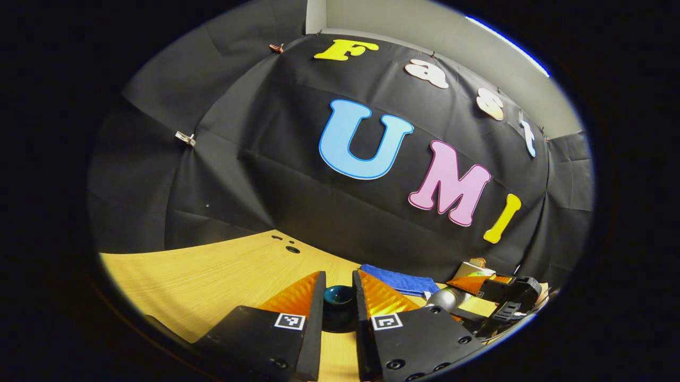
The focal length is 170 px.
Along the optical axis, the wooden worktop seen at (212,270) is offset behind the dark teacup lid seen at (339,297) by 12 centimetres.
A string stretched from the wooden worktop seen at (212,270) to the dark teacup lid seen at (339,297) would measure 29 centimetres.
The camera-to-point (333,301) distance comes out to 10 centimetres.
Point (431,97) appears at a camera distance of 64 centimetres.
